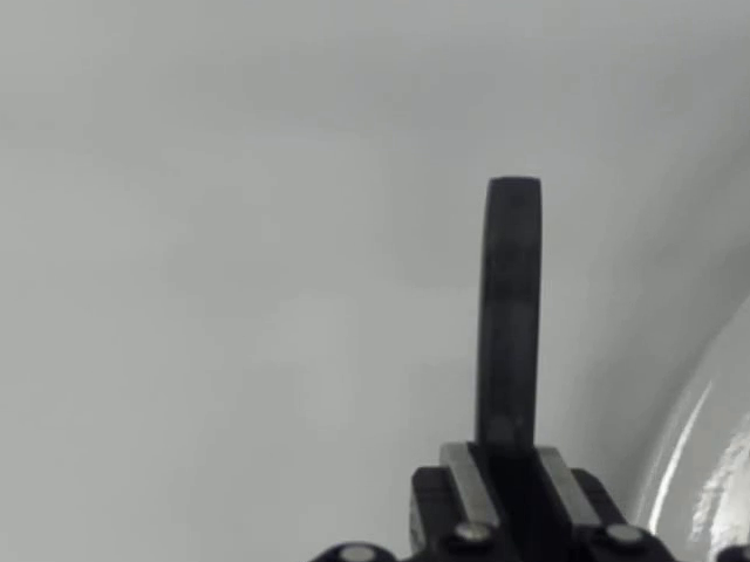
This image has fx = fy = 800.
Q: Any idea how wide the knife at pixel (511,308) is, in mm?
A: roughly 12 millimeters
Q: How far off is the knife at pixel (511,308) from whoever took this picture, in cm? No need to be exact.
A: Roughly 16 centimeters.
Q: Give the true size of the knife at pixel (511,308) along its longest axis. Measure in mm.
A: I make the knife at pixel (511,308) about 56 millimeters.
